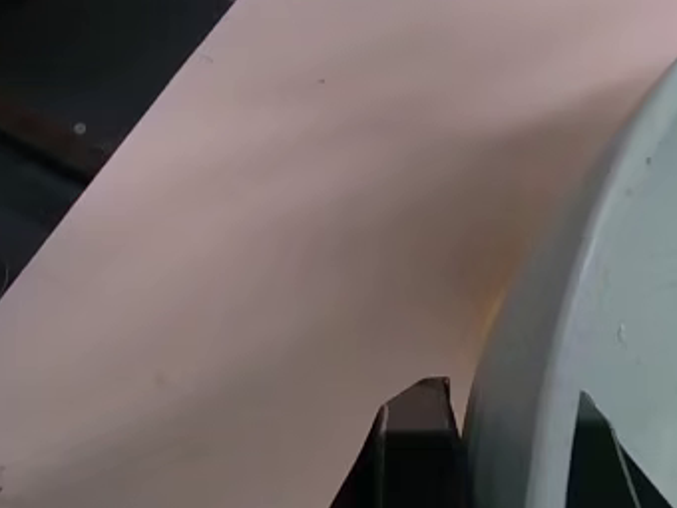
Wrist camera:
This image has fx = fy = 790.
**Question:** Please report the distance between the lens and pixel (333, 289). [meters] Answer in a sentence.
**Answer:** From where the picture was taken, pixel (333, 289) is about 0.284m away.

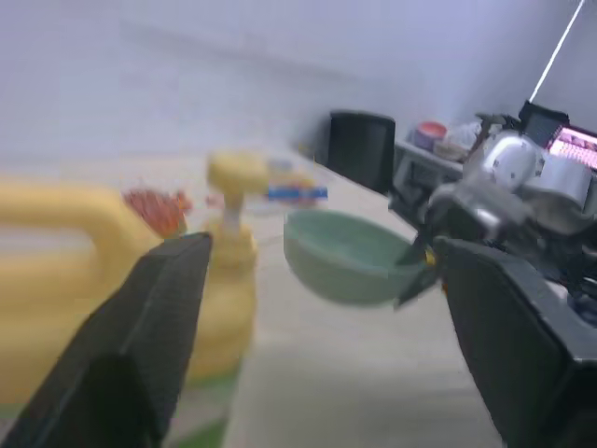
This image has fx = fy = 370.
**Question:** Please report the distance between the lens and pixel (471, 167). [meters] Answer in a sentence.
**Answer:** From where the picture was taken, pixel (471, 167) is about 0.303m away.

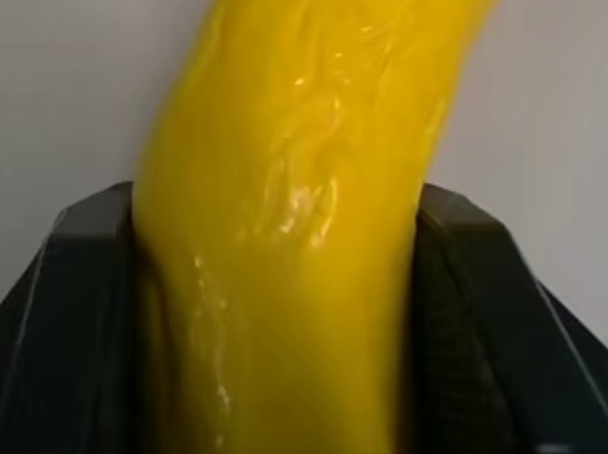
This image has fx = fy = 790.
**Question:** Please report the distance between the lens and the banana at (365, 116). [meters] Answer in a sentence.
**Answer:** From where the picture was taken, the banana at (365, 116) is about 0.072m away.

